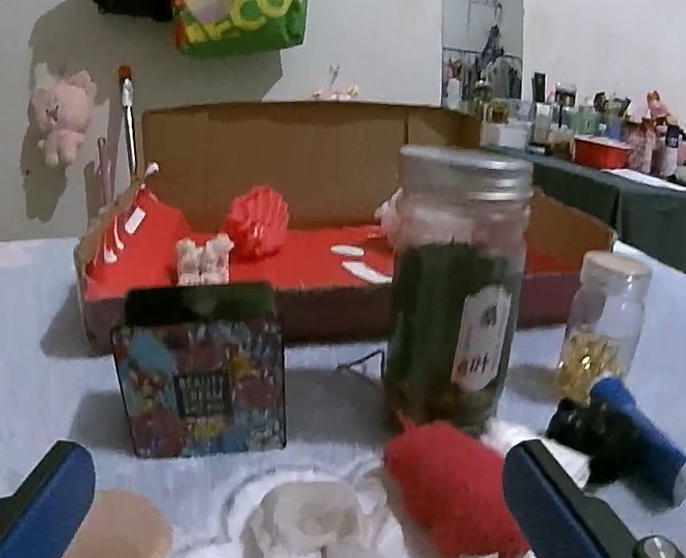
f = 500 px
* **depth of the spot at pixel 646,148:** 50.0 inches
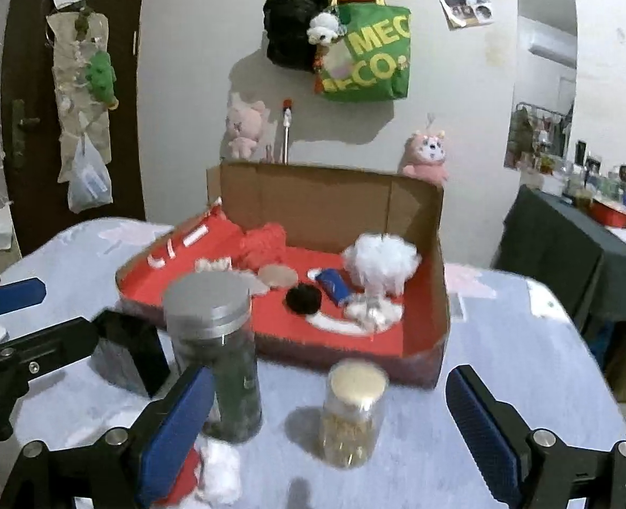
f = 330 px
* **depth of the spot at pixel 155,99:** 55.3 inches
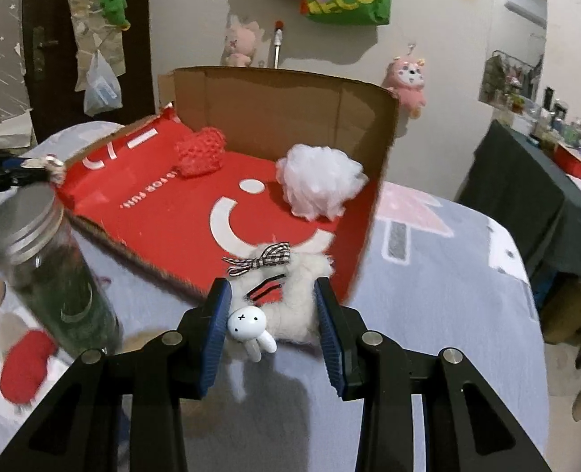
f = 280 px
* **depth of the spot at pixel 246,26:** 38.5 inches
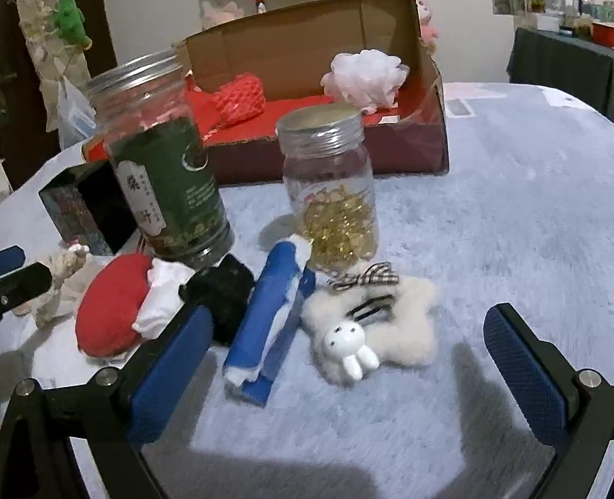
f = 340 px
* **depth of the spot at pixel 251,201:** 9.8 inches
